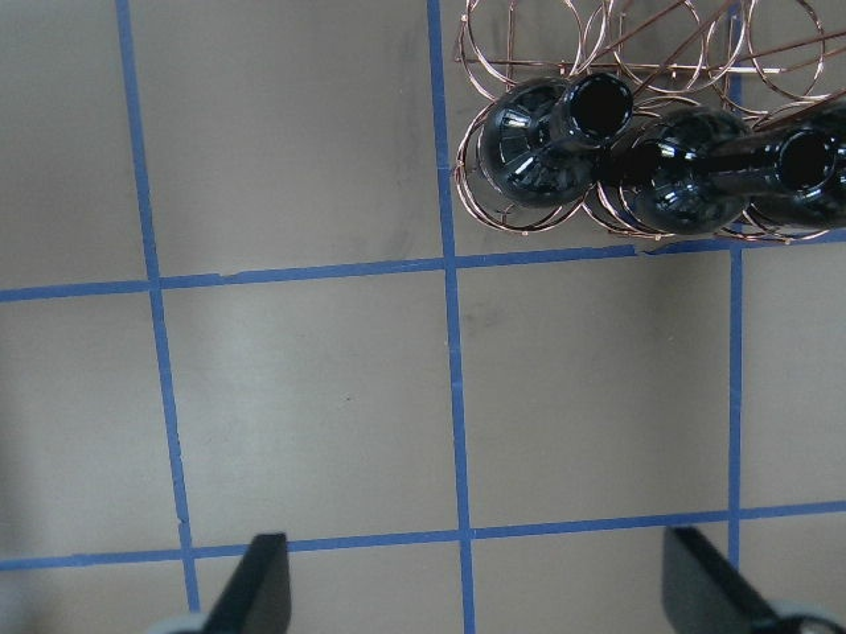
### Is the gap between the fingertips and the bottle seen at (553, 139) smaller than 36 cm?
yes

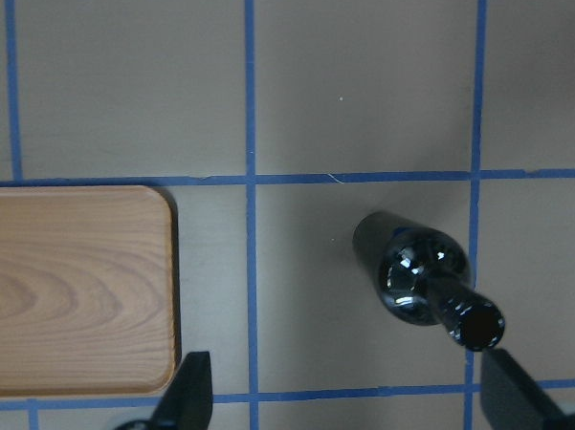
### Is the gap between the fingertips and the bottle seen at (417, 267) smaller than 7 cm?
no

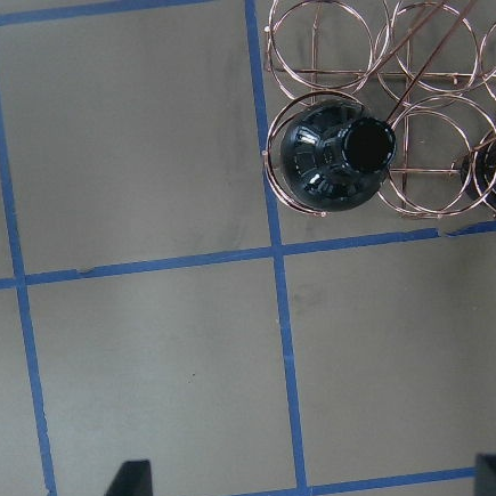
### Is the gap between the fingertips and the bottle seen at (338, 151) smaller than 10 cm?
no

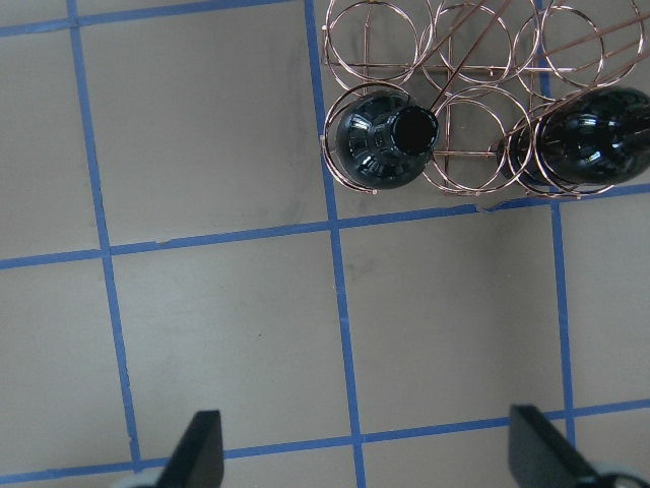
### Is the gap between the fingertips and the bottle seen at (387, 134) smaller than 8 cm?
no

